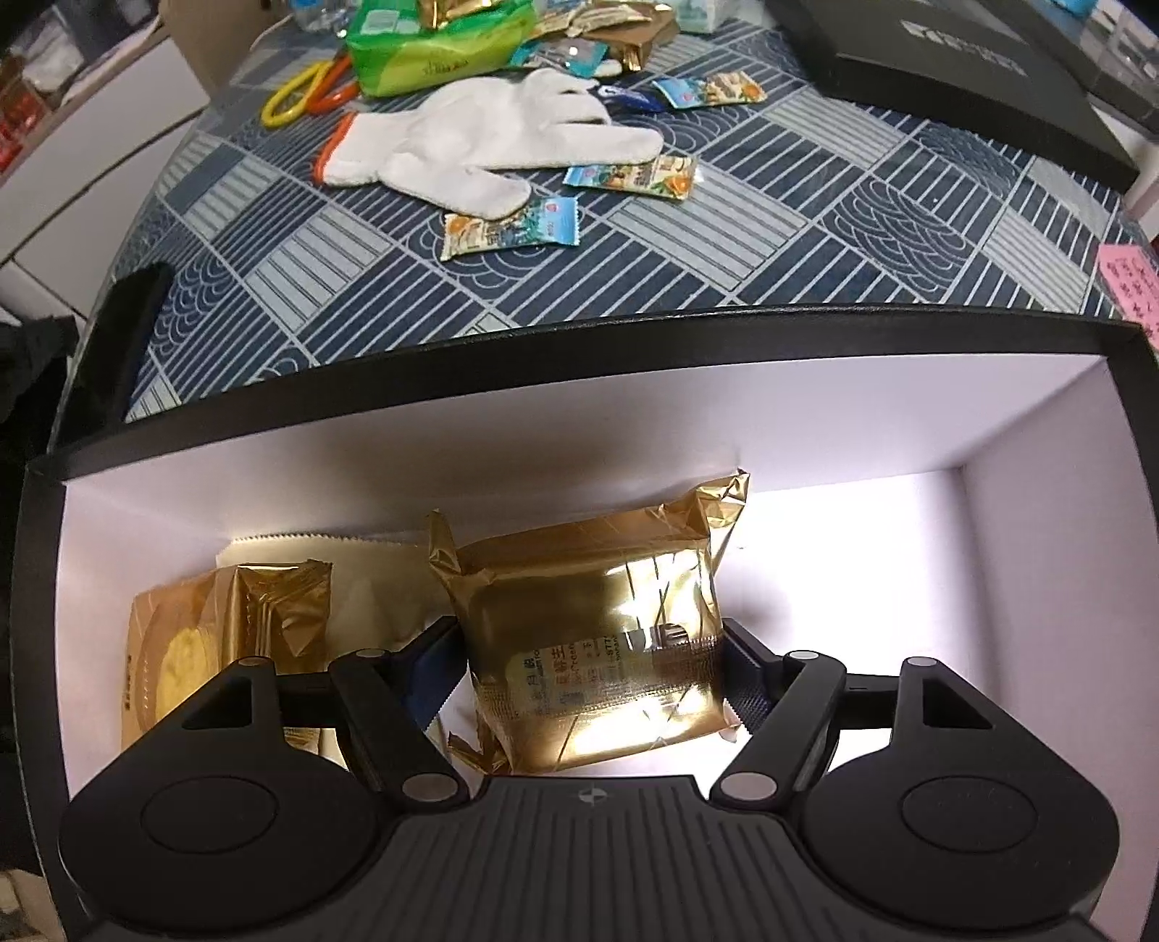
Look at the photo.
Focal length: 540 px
Given the gold foil packet and the white glove, the farther one from the lens is the white glove.
The breadth of the gold foil packet is about 0.057 m.
The green pack lies at roughly 0.246 m from the camera.
